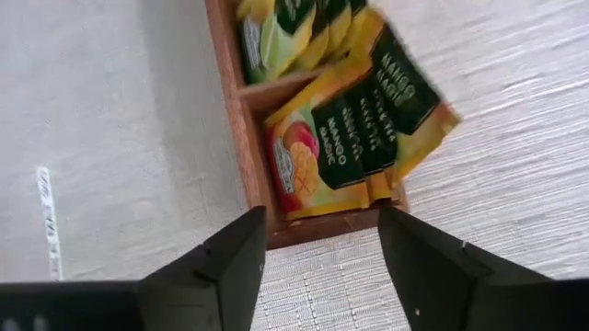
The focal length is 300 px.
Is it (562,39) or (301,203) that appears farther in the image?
(562,39)

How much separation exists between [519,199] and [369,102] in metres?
0.124

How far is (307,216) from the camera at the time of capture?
0.151 m

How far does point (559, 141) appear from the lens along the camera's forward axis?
17.9 centimetres

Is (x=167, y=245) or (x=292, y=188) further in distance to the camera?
(x=167, y=245)

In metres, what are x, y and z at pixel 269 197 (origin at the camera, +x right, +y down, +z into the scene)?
(-0.016, 0.016, 0.160)

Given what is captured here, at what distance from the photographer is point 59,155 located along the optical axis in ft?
0.743

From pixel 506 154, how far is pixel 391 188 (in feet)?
0.349

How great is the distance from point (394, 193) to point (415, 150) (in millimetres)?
21

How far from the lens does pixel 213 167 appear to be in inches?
8.20

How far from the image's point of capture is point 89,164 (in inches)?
8.75

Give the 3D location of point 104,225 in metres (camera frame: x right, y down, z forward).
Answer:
(-0.142, 0.043, 0.216)

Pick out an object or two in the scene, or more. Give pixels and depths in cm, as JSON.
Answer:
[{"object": "yellow mango tea packet", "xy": [368, 120], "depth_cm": 13.0}]

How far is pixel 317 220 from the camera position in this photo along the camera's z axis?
0.143m

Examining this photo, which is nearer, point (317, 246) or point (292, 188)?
point (292, 188)

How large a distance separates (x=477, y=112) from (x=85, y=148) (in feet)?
0.911

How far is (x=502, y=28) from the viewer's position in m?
0.190

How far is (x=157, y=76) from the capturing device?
22.1cm
